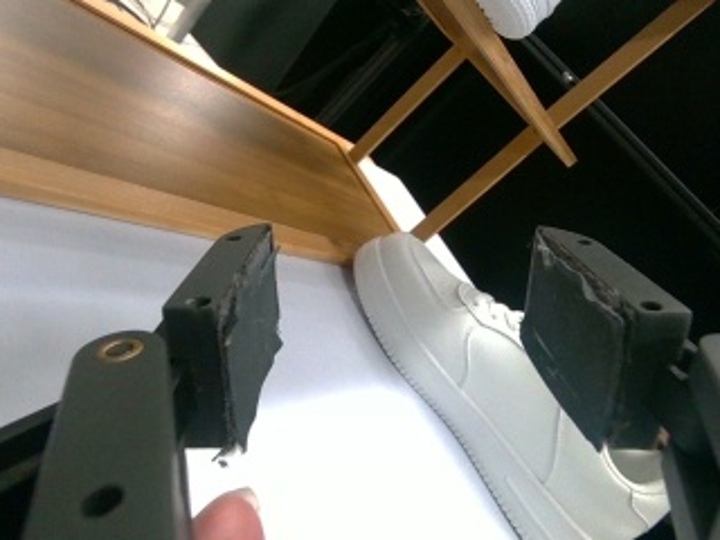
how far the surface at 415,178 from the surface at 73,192 150.9 cm.
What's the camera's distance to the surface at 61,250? 20.9 cm.
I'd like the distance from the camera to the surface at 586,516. 31.2 cm.
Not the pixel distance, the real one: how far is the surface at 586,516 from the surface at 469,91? 149.9 cm.
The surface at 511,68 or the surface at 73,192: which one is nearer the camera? The surface at 73,192.
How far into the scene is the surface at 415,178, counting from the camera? 167.2 cm.
